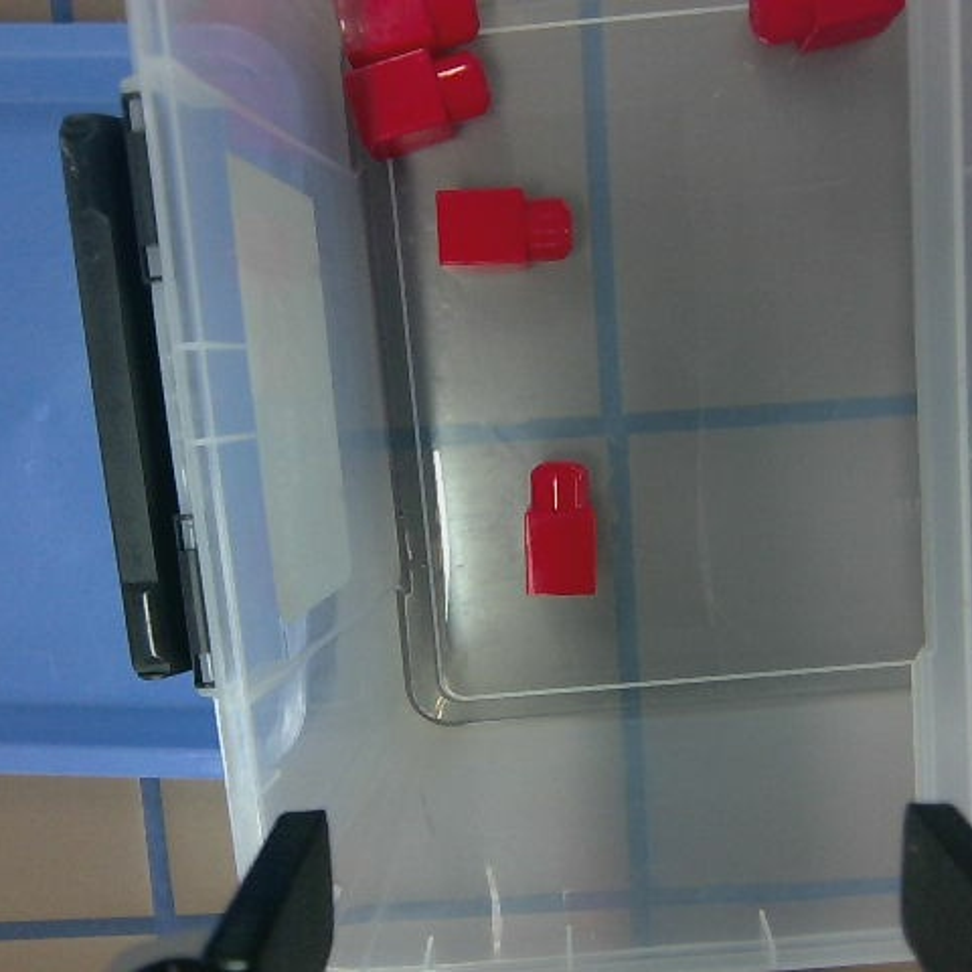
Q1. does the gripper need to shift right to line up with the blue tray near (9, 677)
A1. no

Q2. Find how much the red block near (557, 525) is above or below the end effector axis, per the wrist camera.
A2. Nudge it 14 millimeters up.

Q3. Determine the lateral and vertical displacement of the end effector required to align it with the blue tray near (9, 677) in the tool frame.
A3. The gripper should go 275 millimeters left and 69 millimeters down.

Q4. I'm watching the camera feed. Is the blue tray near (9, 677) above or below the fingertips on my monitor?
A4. In the picture, the blue tray near (9, 677) is above the fingertips.

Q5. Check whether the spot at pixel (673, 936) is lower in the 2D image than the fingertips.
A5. Yes.

